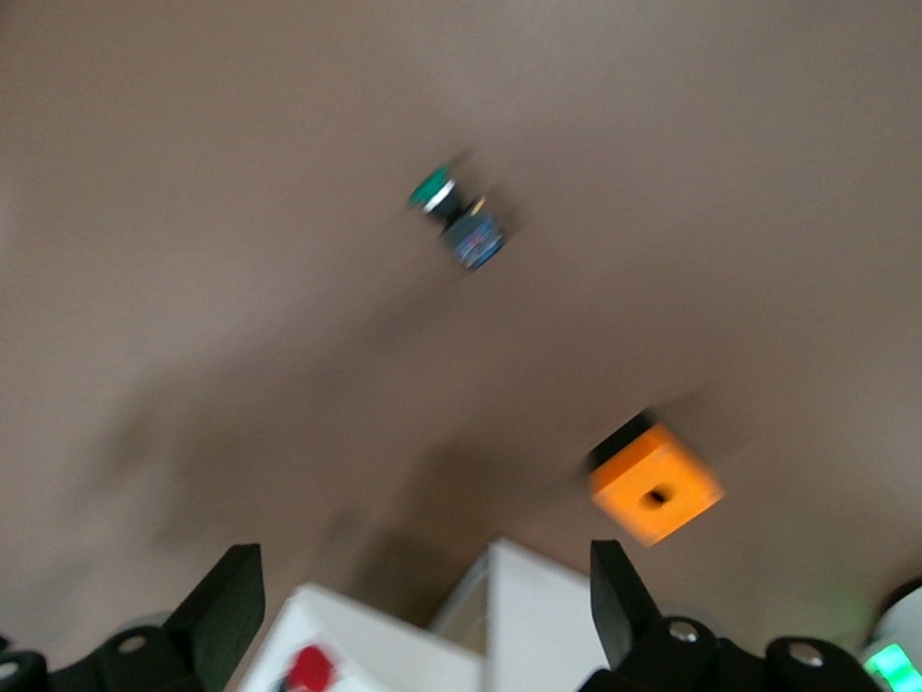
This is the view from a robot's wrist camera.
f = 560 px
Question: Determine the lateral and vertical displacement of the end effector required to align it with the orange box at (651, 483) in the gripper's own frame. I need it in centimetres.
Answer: right by 17.5 centimetres / down by 9.3 centimetres

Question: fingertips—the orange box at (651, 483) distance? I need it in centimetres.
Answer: 36.4 centimetres

